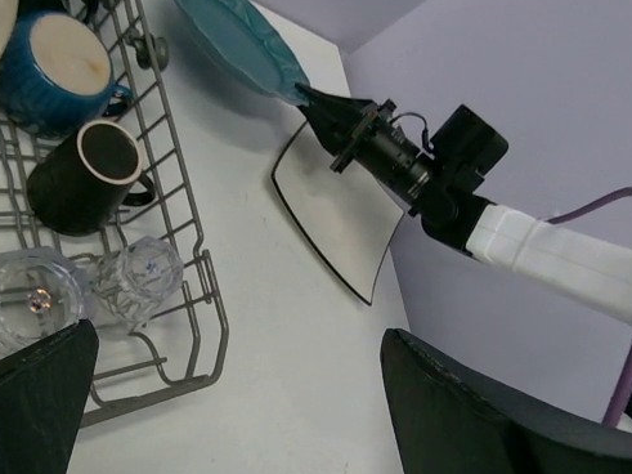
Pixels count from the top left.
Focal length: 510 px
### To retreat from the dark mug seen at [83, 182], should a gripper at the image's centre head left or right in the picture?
Right.

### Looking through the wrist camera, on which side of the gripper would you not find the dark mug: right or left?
Right.

